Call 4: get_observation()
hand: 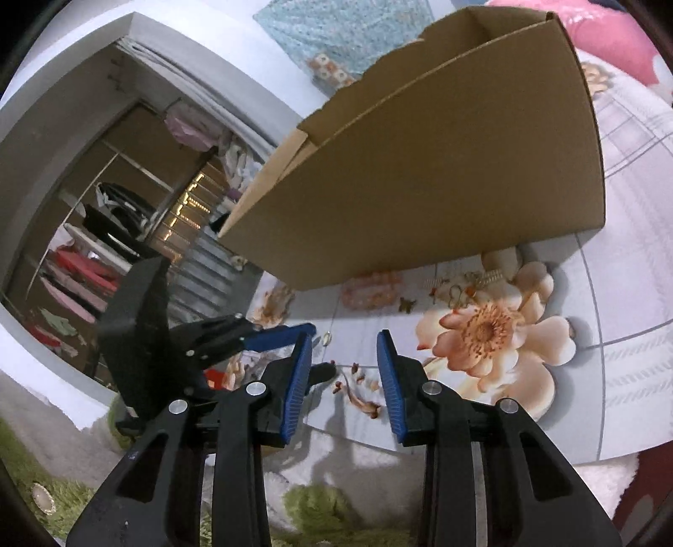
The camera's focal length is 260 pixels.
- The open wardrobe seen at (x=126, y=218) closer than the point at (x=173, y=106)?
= yep
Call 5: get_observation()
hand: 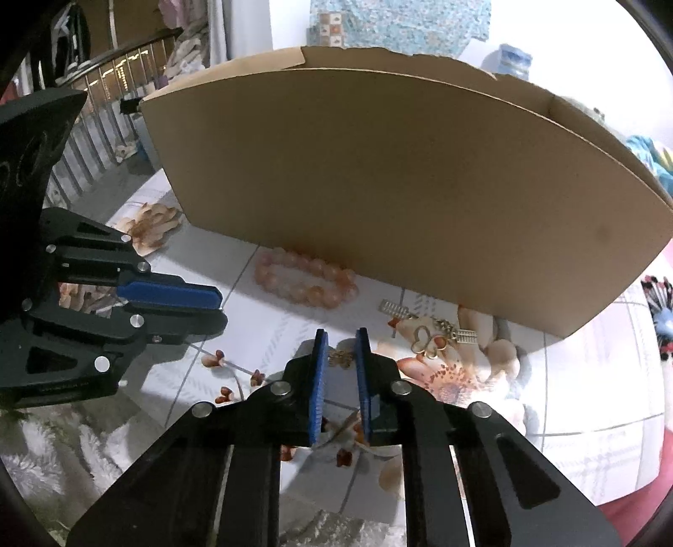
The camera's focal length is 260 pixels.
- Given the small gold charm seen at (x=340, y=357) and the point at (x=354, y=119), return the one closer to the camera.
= point at (x=354, y=119)
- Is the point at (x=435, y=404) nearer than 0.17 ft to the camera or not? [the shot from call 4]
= nope
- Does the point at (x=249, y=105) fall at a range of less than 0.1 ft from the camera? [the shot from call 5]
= nope
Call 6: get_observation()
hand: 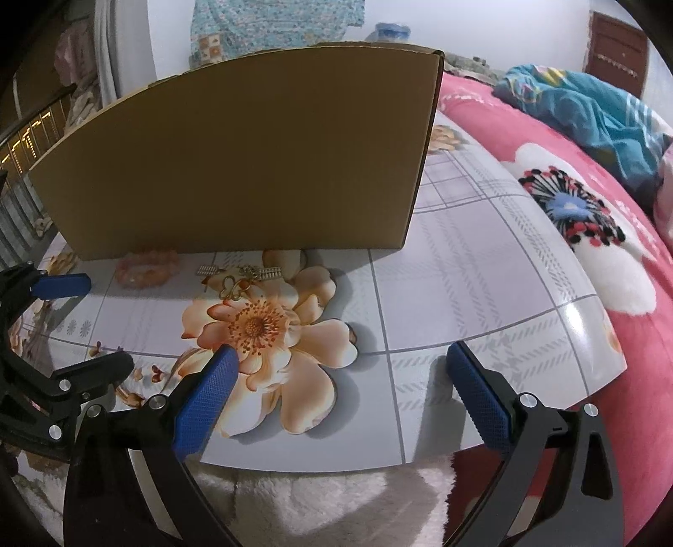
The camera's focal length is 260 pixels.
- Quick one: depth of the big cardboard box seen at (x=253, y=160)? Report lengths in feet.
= 0.3
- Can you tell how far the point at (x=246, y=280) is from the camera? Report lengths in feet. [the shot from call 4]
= 7.3
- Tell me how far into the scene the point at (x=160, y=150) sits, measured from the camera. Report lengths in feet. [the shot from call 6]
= 0.3
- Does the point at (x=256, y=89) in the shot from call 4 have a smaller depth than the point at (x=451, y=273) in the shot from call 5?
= nope
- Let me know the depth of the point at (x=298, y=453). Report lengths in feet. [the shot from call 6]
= 0.3
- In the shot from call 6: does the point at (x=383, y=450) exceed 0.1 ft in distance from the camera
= yep
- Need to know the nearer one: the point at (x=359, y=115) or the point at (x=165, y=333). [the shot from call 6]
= point at (x=359, y=115)
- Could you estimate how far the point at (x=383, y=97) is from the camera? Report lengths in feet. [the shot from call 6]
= 0.3
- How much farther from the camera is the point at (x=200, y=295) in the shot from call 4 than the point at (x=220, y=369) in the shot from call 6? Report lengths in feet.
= 7.5
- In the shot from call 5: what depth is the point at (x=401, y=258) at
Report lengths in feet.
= 0.4
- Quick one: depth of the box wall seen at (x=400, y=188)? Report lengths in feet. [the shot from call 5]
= 0.3
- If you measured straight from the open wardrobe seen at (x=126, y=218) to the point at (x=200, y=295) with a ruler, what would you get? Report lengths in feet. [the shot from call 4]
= 3.7
